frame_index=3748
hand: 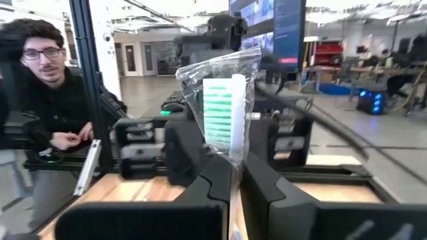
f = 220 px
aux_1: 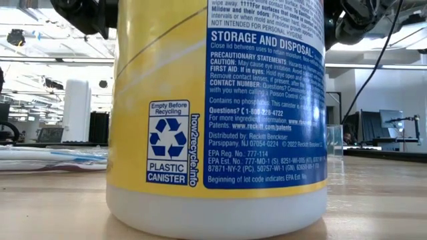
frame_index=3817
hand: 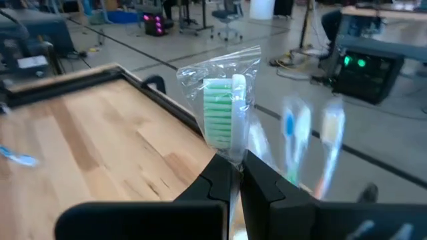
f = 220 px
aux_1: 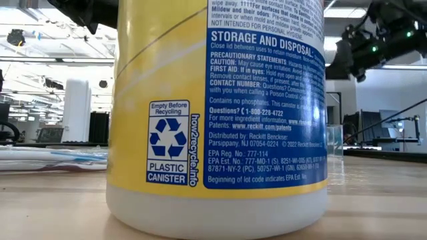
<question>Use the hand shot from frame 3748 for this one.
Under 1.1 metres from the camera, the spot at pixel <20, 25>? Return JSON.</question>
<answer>{"result": true}</answer>
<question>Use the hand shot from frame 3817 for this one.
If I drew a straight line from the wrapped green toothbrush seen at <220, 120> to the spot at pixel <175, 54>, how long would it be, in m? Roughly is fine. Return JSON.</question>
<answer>{"result_m": 3.79}</answer>
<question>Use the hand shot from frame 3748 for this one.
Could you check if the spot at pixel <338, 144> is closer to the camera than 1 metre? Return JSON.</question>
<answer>{"result": false}</answer>
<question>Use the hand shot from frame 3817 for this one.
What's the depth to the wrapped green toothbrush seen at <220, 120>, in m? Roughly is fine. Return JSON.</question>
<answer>{"result_m": 0.09}</answer>
